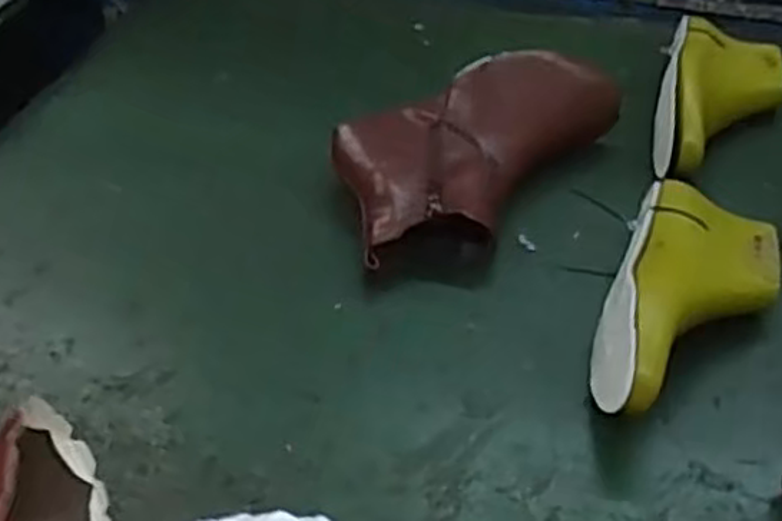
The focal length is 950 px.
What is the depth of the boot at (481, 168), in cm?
79.7
